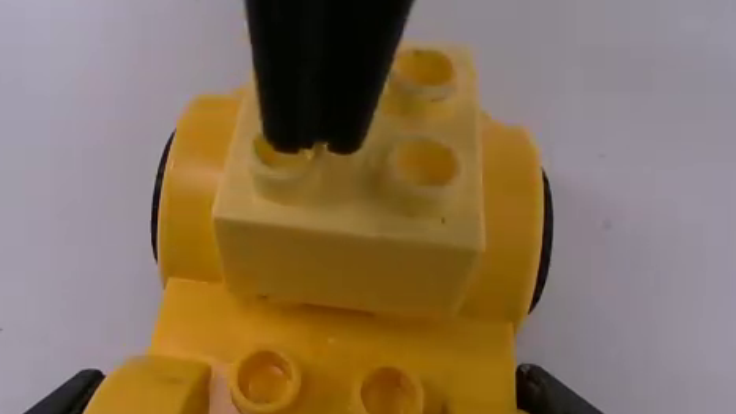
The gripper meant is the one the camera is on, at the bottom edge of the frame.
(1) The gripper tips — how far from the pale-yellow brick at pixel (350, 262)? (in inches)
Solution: 1.2 inches
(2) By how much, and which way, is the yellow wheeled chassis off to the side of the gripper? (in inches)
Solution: 0.1 inches to the right
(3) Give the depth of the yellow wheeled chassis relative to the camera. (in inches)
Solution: 3.4 inches
